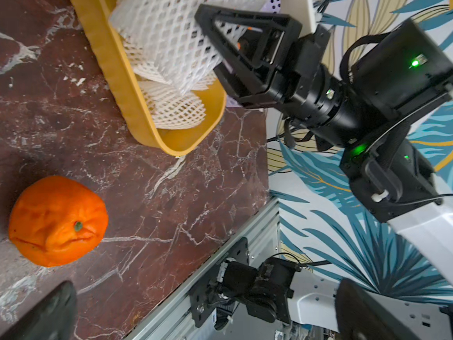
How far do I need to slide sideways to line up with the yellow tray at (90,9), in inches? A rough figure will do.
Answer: left by 4 in
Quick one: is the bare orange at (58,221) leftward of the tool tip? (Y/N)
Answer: Y
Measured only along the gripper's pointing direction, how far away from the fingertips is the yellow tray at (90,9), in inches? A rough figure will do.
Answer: ~9 in
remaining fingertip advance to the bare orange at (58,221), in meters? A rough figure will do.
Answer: ~0.10 m
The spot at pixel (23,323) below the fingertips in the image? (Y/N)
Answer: Y
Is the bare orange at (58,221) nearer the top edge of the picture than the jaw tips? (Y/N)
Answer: Y
